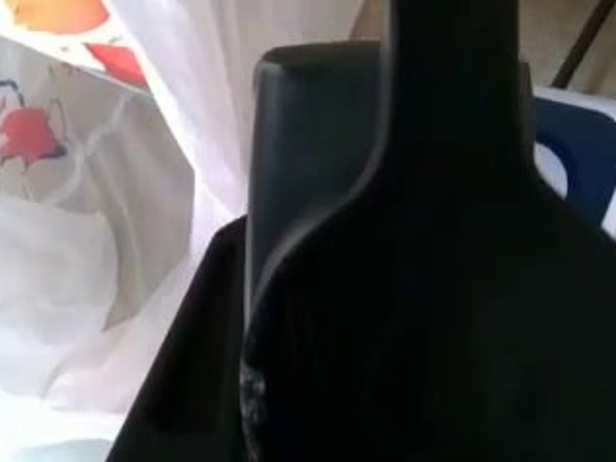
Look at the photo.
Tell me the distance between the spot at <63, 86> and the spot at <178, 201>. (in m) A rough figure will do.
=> 0.12 m
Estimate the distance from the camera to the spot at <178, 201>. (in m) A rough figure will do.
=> 0.34 m
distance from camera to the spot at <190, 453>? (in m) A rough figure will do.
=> 0.08 m
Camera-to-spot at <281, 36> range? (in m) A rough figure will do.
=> 0.25 m
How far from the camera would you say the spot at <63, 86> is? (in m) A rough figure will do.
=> 0.40 m
